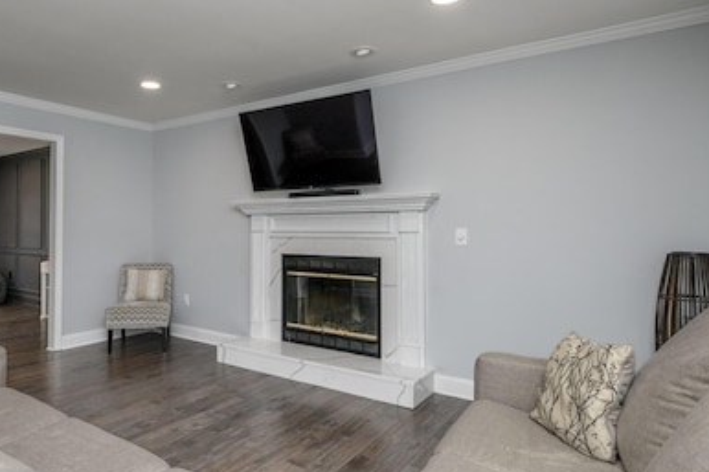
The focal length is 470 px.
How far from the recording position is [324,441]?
8.85 feet

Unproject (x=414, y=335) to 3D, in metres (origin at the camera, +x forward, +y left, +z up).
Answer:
(3.71, -0.41, -0.75)

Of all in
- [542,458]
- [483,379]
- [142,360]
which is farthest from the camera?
[142,360]

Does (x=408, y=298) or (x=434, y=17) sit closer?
(x=434, y=17)

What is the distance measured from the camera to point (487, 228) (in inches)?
138

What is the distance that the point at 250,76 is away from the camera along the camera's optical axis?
144 inches

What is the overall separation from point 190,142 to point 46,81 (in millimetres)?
1565

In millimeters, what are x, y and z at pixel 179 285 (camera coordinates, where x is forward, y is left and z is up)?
(5005, 2009, -555)

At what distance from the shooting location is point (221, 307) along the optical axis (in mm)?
4703

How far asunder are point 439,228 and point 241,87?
80.4 inches

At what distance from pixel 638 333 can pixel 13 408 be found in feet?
11.1

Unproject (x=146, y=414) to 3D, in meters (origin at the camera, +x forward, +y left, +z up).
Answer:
(2.89, 1.38, -1.16)

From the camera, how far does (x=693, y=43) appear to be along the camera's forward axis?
2976 mm

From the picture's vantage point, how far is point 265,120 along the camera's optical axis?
13.1ft

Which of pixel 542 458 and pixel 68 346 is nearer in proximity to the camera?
pixel 542 458

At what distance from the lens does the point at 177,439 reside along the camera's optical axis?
8.44ft

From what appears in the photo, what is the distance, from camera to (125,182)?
192 inches

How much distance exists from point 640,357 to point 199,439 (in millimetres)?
2681

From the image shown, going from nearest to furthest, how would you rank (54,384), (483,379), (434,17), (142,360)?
1. (483,379)
2. (434,17)
3. (54,384)
4. (142,360)

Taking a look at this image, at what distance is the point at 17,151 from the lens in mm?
6548

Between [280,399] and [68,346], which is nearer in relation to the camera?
[280,399]

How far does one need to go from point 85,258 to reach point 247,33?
10.1 feet

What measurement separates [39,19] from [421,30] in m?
2.30
